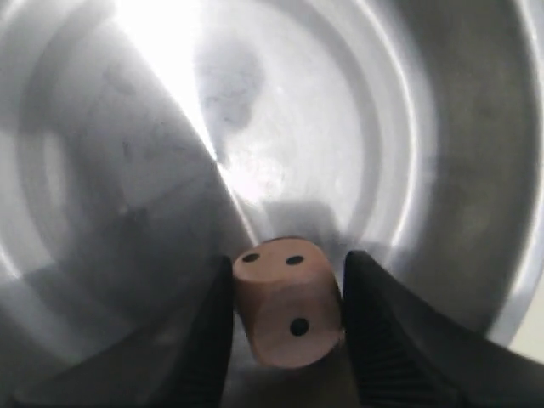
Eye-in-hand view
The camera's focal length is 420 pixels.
How far from the camera would you say pixel x=170, y=276 is? Answer: 5.5 inches
What's the distance to pixel x=538, y=306 from the camera position? Answer: 6.9 inches
How far away from the viewer does pixel x=247, y=273 sit? Answer: 4.8 inches
From where this photo was taken, how far away is pixel x=476, y=350? Answer: 2.6 inches
From this vantage point, how far off is pixel x=439, y=308? Answer: 5.3 inches
i need the depth for pixel x=392, y=43 Answer: 5.5 inches
